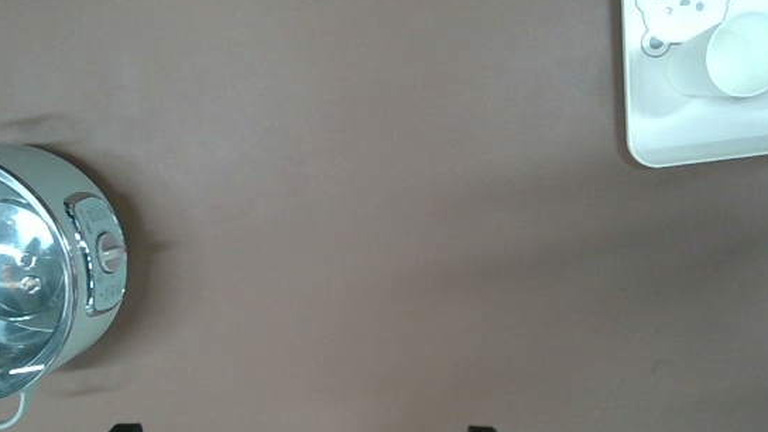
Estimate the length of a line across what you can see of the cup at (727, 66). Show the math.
Actual span ≈ 7.1 cm
Edge pixels: (727, 19), (727, 96)
Apparent span = 96 - 19 = 77 px
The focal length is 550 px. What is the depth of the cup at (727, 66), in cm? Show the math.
Depth = focal length · actual span / apparent span = 550 · 7.1 / 77 = 50.7 cm
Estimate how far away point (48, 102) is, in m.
0.599
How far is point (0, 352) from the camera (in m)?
0.542
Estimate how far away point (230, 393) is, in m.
0.651
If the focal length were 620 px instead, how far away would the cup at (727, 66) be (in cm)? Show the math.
Depth = focal length · actual span / apparent span = 620 · 7.1 / 77 = 57.2 cm
